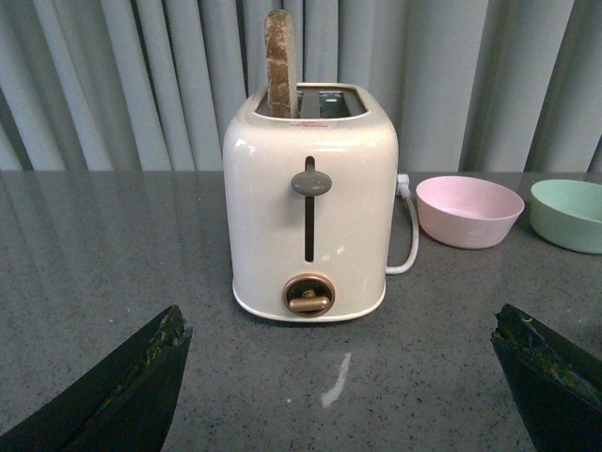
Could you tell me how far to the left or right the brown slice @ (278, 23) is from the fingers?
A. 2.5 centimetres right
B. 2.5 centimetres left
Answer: B
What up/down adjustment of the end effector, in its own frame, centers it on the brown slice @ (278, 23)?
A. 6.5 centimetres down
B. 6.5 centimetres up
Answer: B
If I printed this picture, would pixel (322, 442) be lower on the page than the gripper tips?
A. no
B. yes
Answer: B
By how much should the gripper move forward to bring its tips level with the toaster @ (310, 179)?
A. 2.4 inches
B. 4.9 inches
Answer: B
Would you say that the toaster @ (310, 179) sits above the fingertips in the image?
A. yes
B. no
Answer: A
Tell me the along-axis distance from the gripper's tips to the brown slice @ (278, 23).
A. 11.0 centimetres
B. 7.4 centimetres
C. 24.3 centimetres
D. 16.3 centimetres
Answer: C
